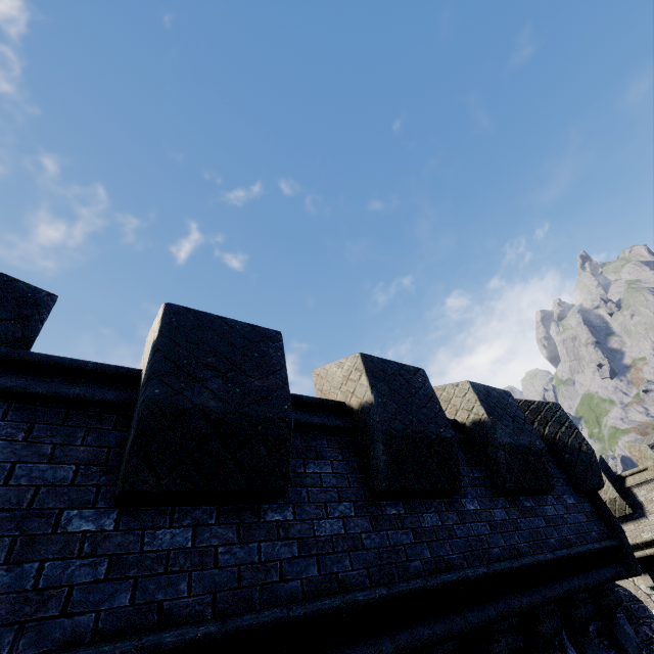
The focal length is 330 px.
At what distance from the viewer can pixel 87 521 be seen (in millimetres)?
2344

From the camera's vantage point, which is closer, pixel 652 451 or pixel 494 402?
pixel 494 402

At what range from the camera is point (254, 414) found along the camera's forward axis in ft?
10.0

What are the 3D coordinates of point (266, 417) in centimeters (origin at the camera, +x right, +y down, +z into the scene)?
(-58, 86, 311)

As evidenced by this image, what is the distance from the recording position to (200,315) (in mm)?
3490

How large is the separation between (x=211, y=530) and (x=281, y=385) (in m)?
1.39

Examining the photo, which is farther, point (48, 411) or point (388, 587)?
point (388, 587)

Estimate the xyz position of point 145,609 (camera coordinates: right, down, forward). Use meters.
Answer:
(-1.23, 1.91, 2.21)

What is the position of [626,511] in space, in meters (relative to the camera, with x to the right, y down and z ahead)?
(11.55, 7.10, 12.59)

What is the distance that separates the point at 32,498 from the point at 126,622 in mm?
1054

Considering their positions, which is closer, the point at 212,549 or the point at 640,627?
the point at 212,549

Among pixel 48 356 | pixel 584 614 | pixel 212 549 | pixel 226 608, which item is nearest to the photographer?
pixel 226 608

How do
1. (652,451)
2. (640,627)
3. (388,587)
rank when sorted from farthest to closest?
1. (640,627)
2. (652,451)
3. (388,587)

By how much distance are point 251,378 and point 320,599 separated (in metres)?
2.00

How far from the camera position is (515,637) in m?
3.73

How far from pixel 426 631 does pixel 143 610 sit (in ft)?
8.65

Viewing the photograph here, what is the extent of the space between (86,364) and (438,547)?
4.26 metres

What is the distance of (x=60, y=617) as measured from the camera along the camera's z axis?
1998 millimetres

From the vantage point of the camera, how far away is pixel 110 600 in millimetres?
2156

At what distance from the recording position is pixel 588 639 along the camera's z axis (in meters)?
4.59

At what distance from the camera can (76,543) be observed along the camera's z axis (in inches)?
88.4

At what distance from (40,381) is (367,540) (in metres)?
3.39

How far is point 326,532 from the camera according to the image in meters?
3.22
